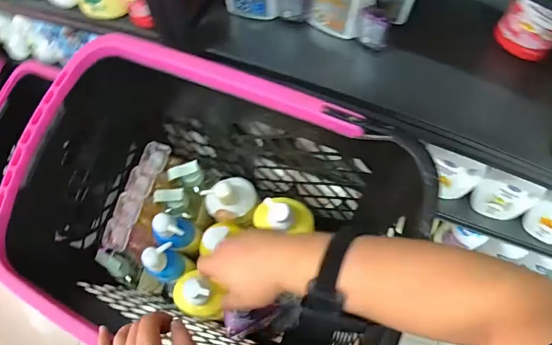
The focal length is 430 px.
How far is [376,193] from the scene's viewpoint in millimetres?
612

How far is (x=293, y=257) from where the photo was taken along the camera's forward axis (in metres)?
0.384

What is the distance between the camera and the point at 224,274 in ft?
1.481

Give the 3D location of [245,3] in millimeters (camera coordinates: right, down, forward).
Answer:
(-63, -263, 643)

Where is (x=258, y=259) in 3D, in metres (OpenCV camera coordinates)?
(-0.019, 0.083, 0.412)

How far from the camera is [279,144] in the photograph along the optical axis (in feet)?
3.044

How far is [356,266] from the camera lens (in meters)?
0.351

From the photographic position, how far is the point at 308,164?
1.016m

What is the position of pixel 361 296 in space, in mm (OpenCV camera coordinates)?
(69, 104, 345)

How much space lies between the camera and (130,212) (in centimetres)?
73.0

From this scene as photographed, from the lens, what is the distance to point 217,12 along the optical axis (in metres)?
0.704

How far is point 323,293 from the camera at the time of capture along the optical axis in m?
0.364
